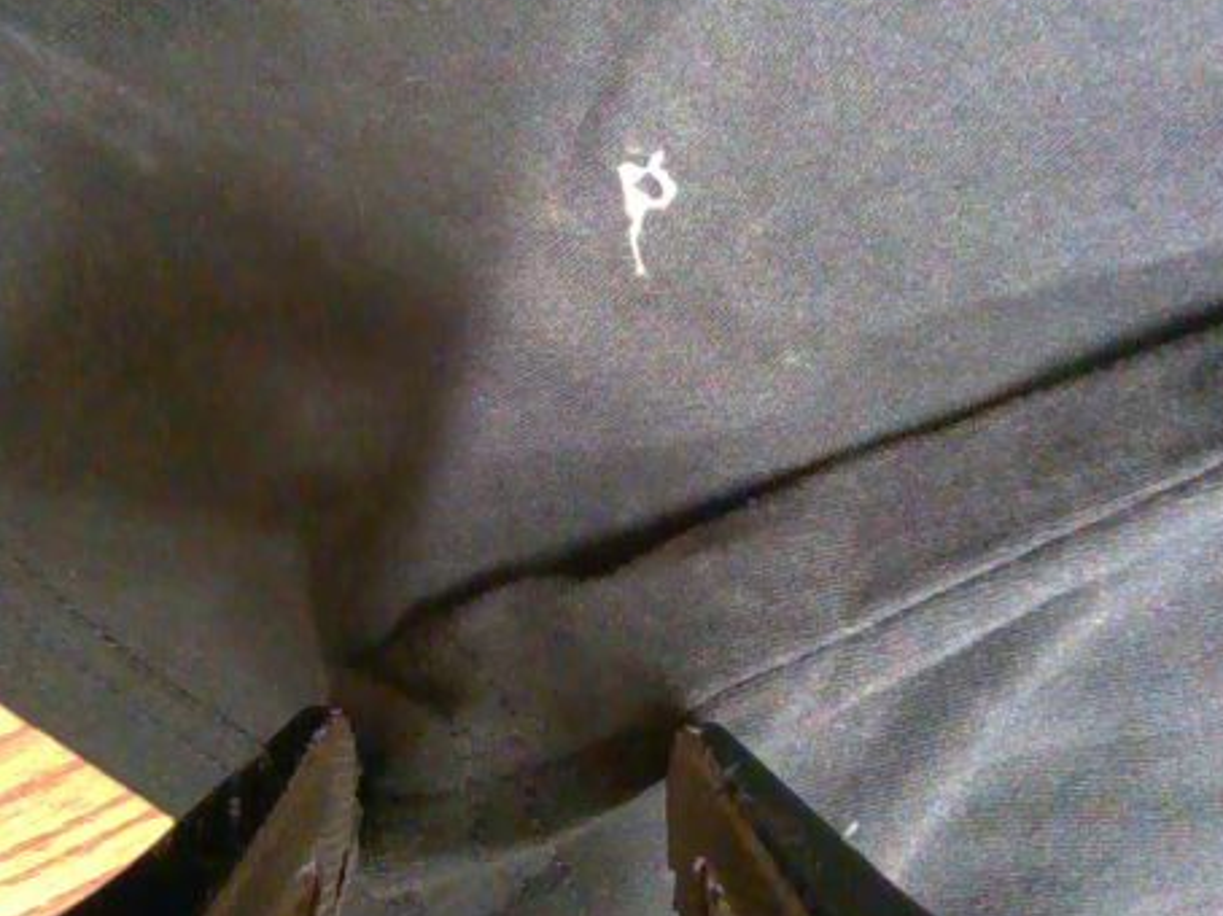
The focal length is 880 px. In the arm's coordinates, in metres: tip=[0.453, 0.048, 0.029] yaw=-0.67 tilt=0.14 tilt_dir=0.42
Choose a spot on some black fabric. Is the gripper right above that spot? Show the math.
Black fabric: at (176, 362)
Spot straight below the gripper: (496, 621)
Offset right in the picture ≈ -0.041 m
Offset up in the picture ≈ 0.036 m
Picture right, in the arm's axes = (cos(yaw), sin(yaw)) = (cos(-0.67), sin(-0.67)) = (0.784, -0.621)
Picture up, in the arm's axes = (-sin(yaw), cos(yaw)) = (0.621, 0.784)
Move = offset right × picture right + offset up × picture up = -0.041 × (0.784, -0.621) + 0.036 × (0.621, 0.784) = (-0.010, 0.054) m
Target = tip + move = (0.453, 0.048) + (-0.010, 0.054) = (0.443, 0.102) m
Length of the move = √((-0.010)² + 0.054²) = 0.055 m
Lined up (within 0.02 m)? 0.055 ≥ 0.02, so no
